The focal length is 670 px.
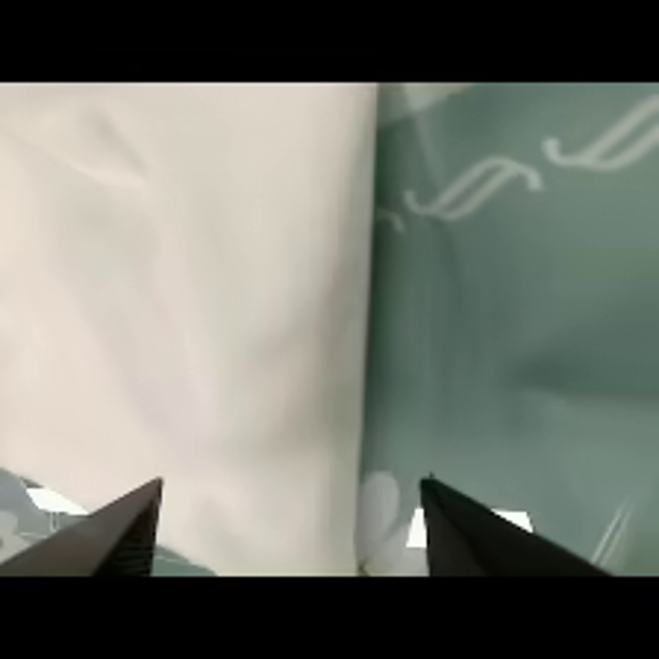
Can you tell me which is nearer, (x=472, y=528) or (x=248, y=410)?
(x=472, y=528)

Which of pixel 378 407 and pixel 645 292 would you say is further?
pixel 378 407

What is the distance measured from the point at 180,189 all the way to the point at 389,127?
7.4 cm

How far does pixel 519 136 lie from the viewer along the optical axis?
0.499 ft

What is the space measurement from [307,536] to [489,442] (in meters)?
0.081

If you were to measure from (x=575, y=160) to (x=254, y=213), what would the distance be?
90 mm

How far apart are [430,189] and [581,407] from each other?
2.61 inches

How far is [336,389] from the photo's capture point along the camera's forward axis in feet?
0.694

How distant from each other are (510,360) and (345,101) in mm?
79

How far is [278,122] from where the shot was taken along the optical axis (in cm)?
18.4

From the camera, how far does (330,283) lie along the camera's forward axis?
0.645 ft

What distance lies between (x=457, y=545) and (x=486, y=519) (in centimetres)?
1.0

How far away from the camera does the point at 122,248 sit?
0.780ft

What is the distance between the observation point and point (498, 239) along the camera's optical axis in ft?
0.542

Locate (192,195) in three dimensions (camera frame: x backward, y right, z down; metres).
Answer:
(-0.212, -0.029, -0.054)

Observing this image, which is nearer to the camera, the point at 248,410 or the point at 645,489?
the point at 645,489

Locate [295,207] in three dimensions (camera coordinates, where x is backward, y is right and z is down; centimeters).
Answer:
(-19.1, 0.3, -4.5)

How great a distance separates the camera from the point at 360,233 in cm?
18.7

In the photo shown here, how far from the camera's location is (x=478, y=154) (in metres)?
0.160

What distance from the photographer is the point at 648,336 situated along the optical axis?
151 millimetres

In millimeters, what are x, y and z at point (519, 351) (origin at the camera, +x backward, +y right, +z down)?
(-173, 60, -4)
